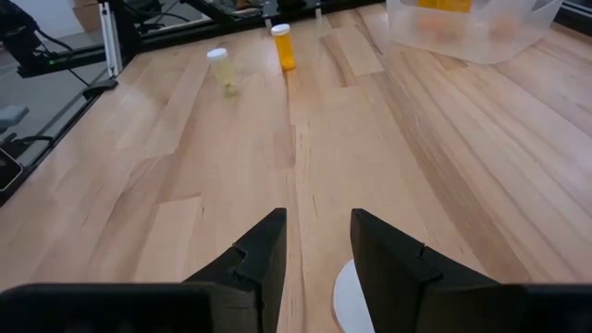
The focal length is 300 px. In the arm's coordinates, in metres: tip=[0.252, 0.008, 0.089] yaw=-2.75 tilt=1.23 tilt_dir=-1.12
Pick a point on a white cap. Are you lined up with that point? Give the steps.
White cap: pixel (280, 29)
Going straight down, the gripper lands: below the picture
Offset right in the picture ≈ -0.037 m
Offset up in the picture ≈ 0.376 m
Picture right, in the arm's axes = (cos(yaw), sin(yaw)) = (cos(-2.75), sin(-2.75)) = (-0.924, -0.382)
Picture up, in the arm's axes = (-sin(yaw), cos(yaw)) = (0.382, -0.924)
Move = offset right · picture right + offset up · picture up = -0.037 · (-0.924, -0.382) + 0.376 · (0.382, -0.924) = (0.178, -0.333) m
Target = tip + move = (0.252, 0.008) + (0.178, -0.333) = (0.430, -0.325) m
Length of the move = √(0.178² + (-0.333)²) = 0.378 m
Lined up (within 0.02 m)? 0.378 ≥ 0.02, so no
